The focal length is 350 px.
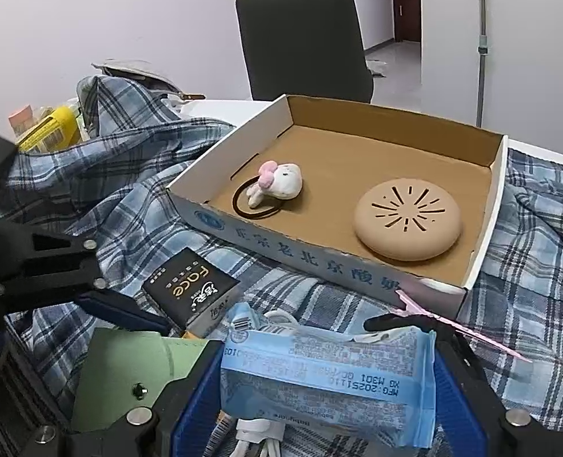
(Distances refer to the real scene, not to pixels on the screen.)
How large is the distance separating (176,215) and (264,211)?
0.313 ft

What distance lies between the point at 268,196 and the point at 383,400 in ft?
0.769

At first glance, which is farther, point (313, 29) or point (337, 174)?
point (313, 29)

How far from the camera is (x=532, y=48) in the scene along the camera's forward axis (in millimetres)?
868

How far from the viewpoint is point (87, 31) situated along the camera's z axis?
1.291 m

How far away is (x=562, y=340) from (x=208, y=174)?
31.5 centimetres

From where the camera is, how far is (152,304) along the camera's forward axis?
0.785 ft

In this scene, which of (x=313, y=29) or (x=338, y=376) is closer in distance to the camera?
(x=338, y=376)

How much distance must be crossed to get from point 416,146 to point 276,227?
6.45 inches

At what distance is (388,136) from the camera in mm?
338

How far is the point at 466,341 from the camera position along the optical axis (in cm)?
16.4

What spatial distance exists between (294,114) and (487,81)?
42.92 inches

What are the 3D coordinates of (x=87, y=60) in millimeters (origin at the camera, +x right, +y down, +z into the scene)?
(-951, -810, 1361)

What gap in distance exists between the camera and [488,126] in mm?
1168

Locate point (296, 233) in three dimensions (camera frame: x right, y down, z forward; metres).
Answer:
(0.012, 0.004, 0.275)

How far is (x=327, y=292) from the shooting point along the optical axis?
0.220 meters

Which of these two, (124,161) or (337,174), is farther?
(124,161)

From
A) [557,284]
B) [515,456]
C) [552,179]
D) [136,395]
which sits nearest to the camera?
[515,456]

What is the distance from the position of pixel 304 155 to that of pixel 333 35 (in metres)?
0.805

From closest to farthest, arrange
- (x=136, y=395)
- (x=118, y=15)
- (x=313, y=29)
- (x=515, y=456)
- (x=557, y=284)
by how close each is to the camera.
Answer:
(x=515, y=456) → (x=136, y=395) → (x=557, y=284) → (x=313, y=29) → (x=118, y=15)

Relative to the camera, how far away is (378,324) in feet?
0.582

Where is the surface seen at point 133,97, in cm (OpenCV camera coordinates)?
(-17.5, -15.3, 36.5)

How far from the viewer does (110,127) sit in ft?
1.178
